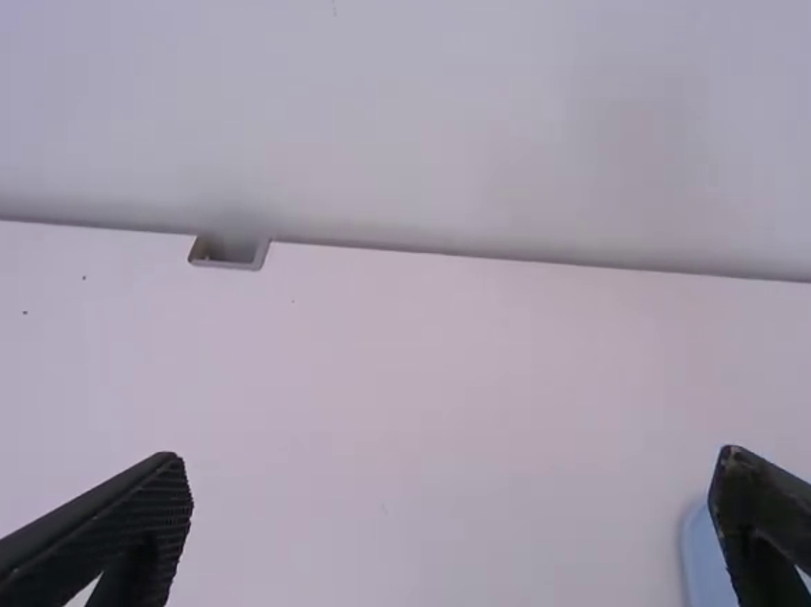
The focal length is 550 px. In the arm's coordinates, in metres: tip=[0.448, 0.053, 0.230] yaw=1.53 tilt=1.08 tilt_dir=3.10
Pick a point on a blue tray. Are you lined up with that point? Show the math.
Blue tray: pixel (709, 586)
Going straight down, the gripper lands: below the image
Error right in the image ≈ 0.156 m
Error up in the image ≈ 0.013 m
Image right, in the arm's axes = (cos(yaw), sin(yaw)) = (cos(1.53), sin(1.53)) = (0.041, 0.999)
Image up, in the arm's axes = (-sin(yaw), cos(yaw)) = (-0.999, 0.041)
Move = error right × image right + error up × image up = 0.156 × (0.041, 0.999) + 0.013 × (-0.999, 0.041) = (-0.007, 0.156) m
New position = tip + move = (0.448, 0.053) + (-0.007, 0.156) = (0.441, 0.209) m
Length of the move = √((-0.007)² + 0.156²) = 0.156 m
Lined up (within 0.02 m)? 0.156 ≥ 0.02, so no
